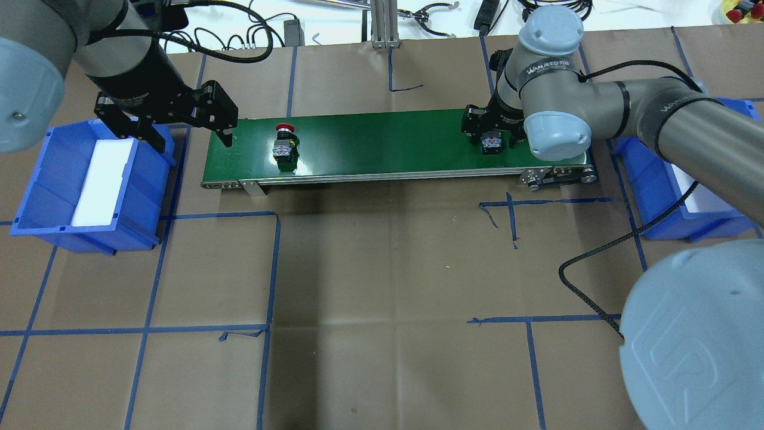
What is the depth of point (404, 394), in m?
0.735
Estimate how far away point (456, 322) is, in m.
0.780
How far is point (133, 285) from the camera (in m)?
0.847
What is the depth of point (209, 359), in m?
0.776
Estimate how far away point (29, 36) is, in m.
0.269
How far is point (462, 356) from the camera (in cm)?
75.5
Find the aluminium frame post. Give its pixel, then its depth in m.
(384, 12), 0.972 m
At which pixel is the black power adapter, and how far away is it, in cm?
(487, 11), 120.9 cm
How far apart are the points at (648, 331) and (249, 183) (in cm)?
77.0
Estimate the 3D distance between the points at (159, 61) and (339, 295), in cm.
52.2
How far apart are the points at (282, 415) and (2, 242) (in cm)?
73.2
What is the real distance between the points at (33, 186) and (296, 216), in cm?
50.0
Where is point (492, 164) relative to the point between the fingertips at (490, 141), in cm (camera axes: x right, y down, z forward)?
0.0, 4.9, -1.3
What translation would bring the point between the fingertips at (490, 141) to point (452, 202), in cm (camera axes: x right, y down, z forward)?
-7.2, 12.3, 3.5
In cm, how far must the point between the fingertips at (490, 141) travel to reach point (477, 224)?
17.3
